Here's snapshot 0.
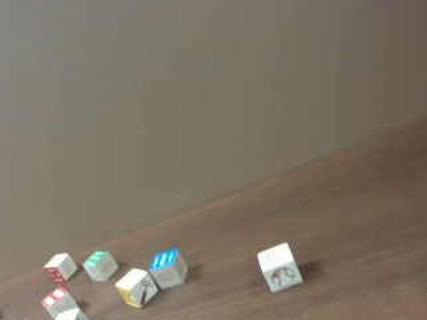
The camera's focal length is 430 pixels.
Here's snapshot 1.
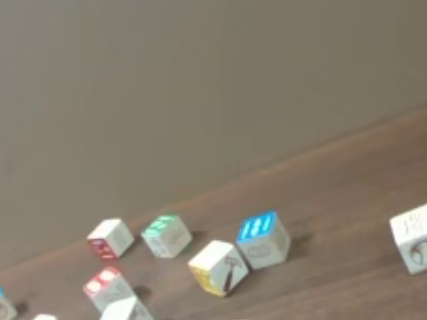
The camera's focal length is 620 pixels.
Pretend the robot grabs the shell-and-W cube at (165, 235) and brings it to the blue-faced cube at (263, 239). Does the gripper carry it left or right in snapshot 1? right
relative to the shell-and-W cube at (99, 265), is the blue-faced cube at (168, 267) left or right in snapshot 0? right
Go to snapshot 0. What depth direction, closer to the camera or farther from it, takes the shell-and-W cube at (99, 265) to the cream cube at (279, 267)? closer
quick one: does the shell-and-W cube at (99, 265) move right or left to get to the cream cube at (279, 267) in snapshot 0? right
